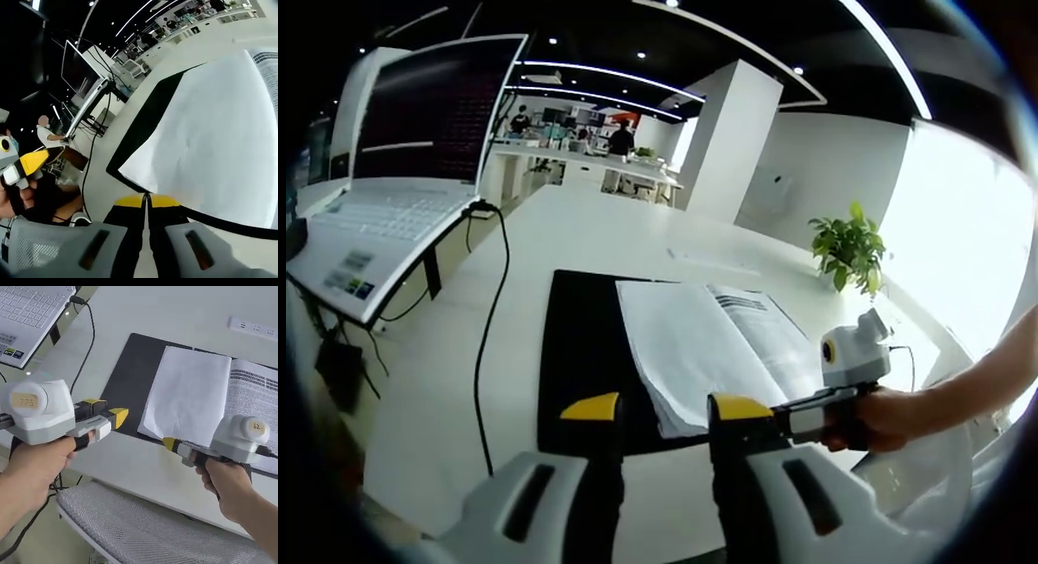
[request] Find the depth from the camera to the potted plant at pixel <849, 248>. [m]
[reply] 0.75
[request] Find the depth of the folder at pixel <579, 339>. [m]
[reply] 0.29
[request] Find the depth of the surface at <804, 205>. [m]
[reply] 2.78
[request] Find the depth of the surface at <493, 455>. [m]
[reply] 0.13
